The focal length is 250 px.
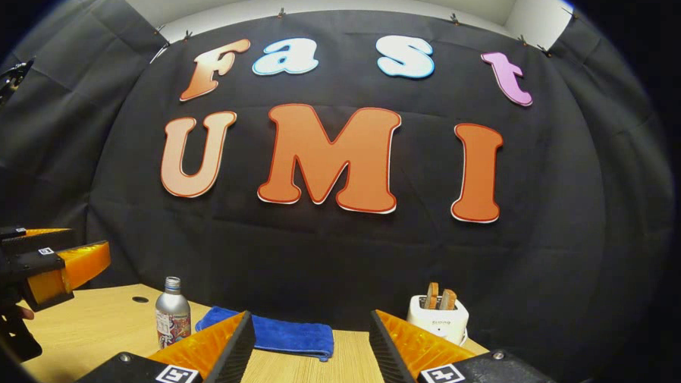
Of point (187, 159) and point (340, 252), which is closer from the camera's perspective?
point (340, 252)

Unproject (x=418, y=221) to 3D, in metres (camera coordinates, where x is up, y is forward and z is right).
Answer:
(-0.080, 0.576, 0.197)

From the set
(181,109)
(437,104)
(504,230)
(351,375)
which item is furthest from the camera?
(181,109)

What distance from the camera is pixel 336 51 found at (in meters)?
0.696

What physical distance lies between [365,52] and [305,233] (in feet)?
2.239

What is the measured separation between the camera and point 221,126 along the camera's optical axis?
2.136ft

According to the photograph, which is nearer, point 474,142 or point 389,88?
point 474,142

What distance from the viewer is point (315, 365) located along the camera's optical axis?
0.367 metres

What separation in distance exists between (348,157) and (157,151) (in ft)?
2.156

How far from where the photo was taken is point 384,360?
9.5 centimetres

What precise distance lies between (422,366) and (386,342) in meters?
0.029

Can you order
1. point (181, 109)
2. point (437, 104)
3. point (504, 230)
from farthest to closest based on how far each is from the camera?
point (181, 109) > point (437, 104) > point (504, 230)

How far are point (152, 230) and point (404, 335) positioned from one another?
2.728ft

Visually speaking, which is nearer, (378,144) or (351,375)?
(351,375)

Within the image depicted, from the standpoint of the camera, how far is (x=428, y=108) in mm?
614

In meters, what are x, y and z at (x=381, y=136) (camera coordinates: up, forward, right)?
(0.164, 0.610, 0.108)

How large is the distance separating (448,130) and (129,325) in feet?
3.234

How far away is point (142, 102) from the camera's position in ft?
2.347

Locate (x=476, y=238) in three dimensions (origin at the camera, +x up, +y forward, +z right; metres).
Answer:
(-0.129, 0.551, 0.362)

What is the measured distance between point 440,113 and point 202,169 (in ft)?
2.328

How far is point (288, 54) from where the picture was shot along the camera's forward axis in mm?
712

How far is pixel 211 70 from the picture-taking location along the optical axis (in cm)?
72.2

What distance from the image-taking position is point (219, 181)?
0.621m
